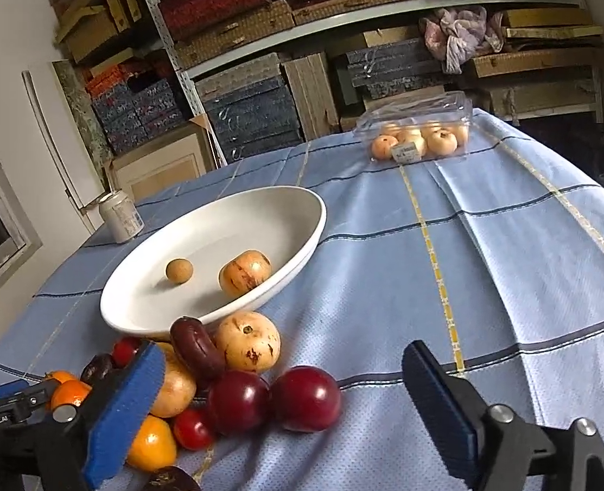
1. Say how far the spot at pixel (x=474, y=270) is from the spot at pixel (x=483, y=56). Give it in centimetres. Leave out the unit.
117.1
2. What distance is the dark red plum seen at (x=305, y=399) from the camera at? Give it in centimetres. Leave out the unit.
15.9
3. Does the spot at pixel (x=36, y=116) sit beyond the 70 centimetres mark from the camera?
Yep
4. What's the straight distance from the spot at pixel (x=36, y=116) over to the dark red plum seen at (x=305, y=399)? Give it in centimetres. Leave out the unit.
178.5
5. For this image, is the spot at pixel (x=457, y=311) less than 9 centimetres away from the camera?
Nope
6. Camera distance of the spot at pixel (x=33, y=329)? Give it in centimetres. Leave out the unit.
37.7
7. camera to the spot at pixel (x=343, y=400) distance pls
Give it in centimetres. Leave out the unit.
18.1
